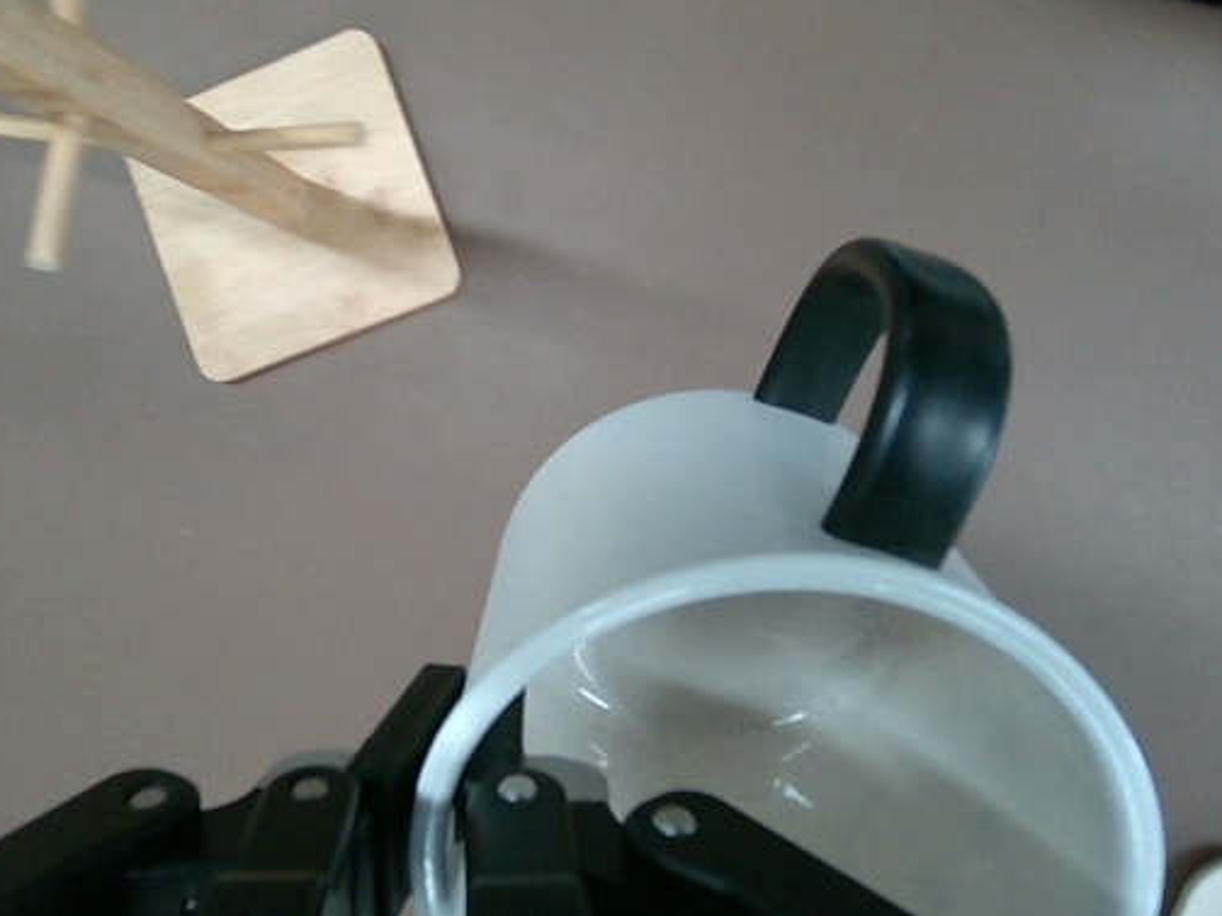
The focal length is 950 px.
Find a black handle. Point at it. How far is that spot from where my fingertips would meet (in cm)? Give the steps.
Where the fingertips would meet: at (458, 750), depth ~ 16.4 cm
Black handle: at (924, 458), depth ~ 10.7 cm
Ahead = object depth - fingertip depth = 10.7 - 16.4 = -5.7 cm
Right of the fingertips ~ 5.7 cm
Down from the fingertips ~ -5.5 cm
Distance = sqrt(ahead**2 + right**2 + down**2) = sqrt((-5.7)**2 + 5.7**2 + (-5.5)**2) = 9.8 cm
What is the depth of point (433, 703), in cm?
14.5
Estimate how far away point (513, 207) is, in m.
0.533
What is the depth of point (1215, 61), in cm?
49.4
